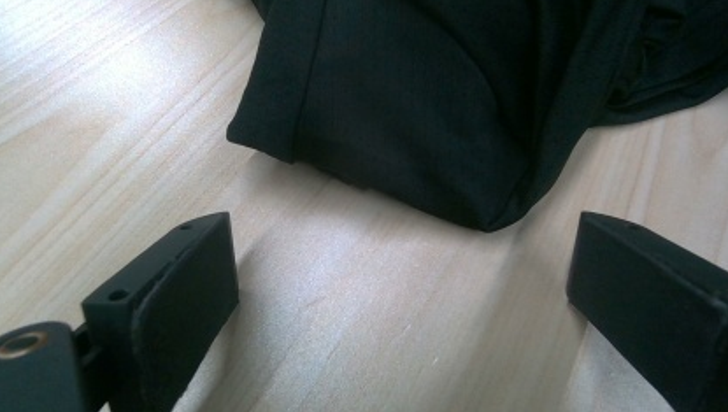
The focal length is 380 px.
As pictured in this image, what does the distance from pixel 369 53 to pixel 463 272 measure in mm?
63

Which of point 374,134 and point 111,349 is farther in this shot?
point 374,134

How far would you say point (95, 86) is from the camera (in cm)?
13.3

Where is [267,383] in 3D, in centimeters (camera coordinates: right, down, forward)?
(-2.3, 4.2, 9.0)

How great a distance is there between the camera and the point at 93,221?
109mm

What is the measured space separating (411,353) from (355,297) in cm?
2.0

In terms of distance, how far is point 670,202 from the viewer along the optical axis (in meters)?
0.115

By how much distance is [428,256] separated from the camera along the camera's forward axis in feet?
0.352

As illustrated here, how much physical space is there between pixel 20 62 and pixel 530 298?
0.190m

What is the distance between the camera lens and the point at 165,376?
62 millimetres

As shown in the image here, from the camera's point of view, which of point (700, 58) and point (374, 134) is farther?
point (700, 58)

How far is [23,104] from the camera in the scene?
128 mm

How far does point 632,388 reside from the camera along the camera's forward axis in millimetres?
86

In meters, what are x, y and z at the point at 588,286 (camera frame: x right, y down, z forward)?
(0.048, 0.017, 0.082)

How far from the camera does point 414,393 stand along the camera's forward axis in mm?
89

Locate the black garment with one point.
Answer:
(413,100)

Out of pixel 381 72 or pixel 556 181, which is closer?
pixel 381 72

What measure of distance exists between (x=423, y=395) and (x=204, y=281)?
56 millimetres
